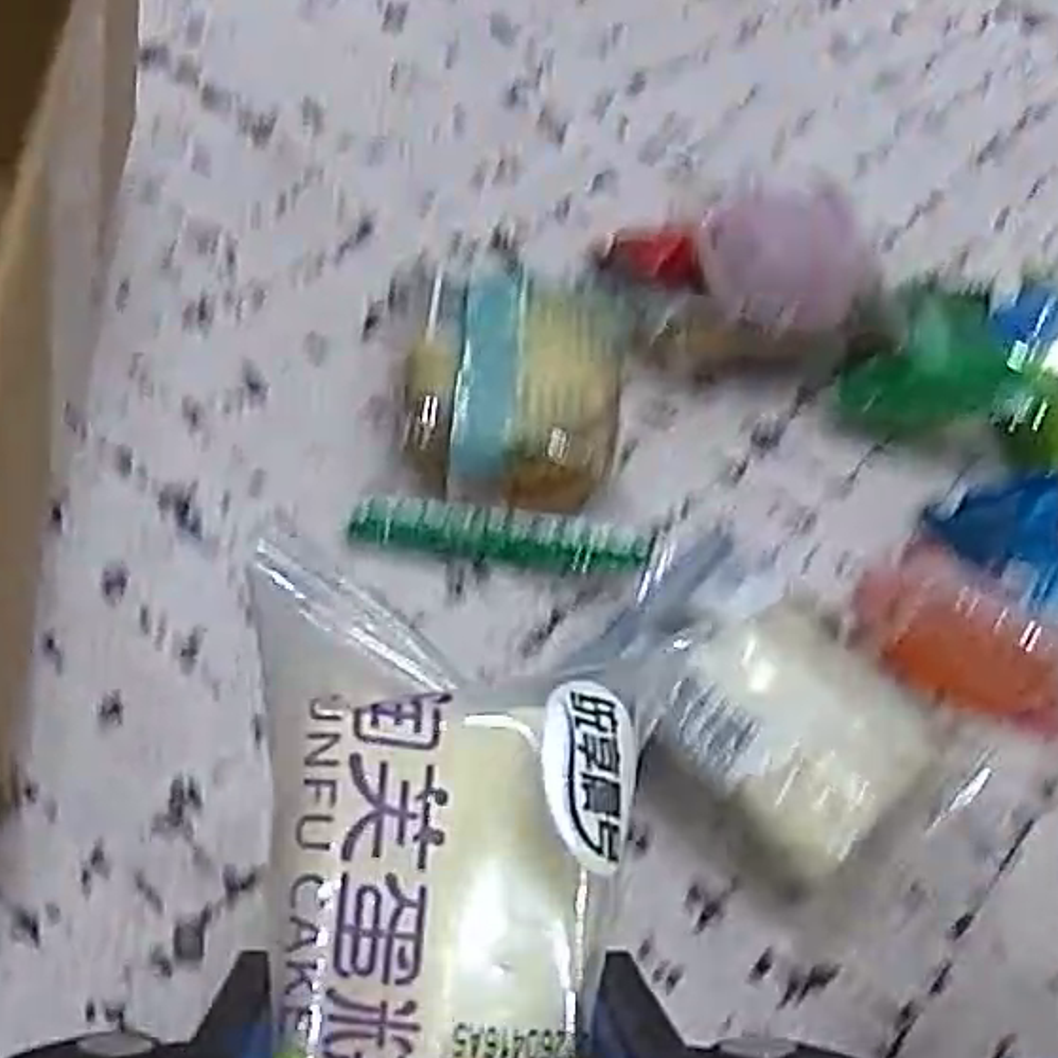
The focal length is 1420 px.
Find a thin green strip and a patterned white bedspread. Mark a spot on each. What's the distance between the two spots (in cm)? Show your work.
Thin green strip: at (494, 534), depth ≈ 28.7 cm
Patterned white bedspread: at (835, 14), depth ≈ 45.4 cm
Gap in the image plane ≈ 24.1 cm
Depth gap = 45.4 - 28.7 = 16.7 cm
Distance = √(gap in the image plane² + depth gap²) = √(24.1² + 16.7²) = 29.3 cm
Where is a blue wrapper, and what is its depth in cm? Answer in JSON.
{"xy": [1005, 525], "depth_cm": 30.2}
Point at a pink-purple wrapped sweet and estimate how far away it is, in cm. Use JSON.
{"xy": [778, 250], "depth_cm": 30.9}
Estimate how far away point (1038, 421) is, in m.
0.33
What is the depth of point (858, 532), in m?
0.32
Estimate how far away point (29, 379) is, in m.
0.20
